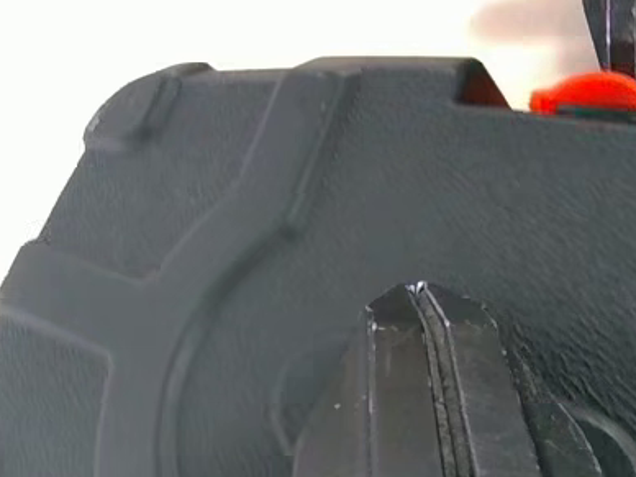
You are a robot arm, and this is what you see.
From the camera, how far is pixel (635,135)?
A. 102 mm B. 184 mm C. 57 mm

A

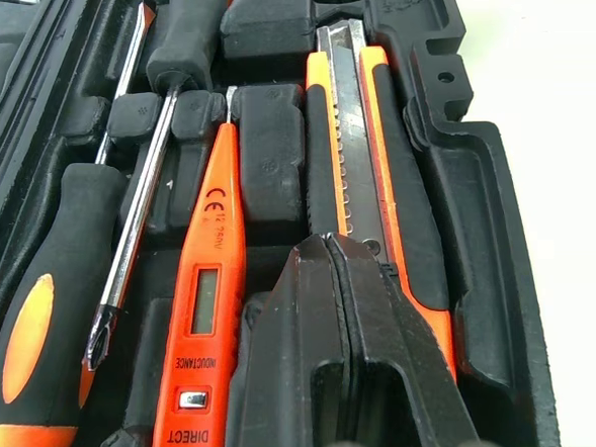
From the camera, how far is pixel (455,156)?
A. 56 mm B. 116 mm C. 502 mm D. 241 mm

B

